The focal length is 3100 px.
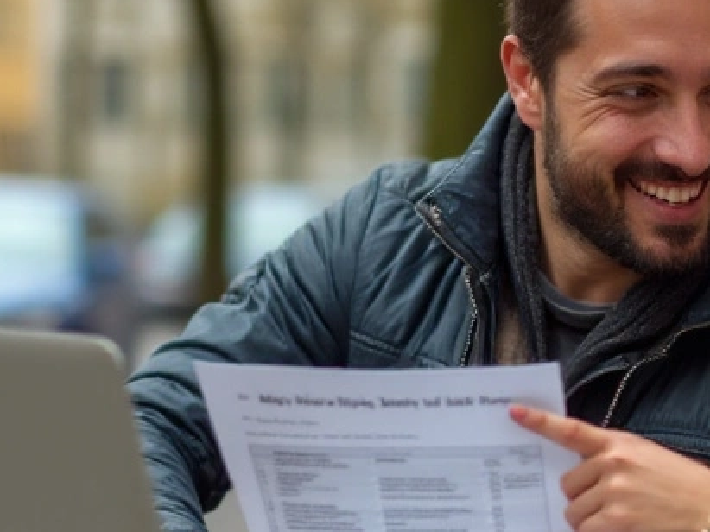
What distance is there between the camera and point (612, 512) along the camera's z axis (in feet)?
9.84

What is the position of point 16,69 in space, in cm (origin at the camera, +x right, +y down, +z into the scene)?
(-783, -453, 7163)

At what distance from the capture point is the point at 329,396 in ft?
9.64

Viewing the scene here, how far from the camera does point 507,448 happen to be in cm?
294

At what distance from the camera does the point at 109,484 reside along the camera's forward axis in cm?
276

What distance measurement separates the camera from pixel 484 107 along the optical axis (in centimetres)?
1392

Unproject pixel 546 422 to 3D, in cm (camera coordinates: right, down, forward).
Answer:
(18, 15, 289)

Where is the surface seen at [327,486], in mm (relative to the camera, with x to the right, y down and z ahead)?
(-27, 214, 3024)

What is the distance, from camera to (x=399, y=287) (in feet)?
13.4

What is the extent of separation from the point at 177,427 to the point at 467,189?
484 millimetres

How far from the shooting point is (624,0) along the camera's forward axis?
3.74m

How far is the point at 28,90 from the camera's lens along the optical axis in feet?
240

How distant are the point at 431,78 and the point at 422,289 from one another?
10.2 m

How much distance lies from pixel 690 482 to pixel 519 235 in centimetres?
92

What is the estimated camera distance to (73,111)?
55386 mm
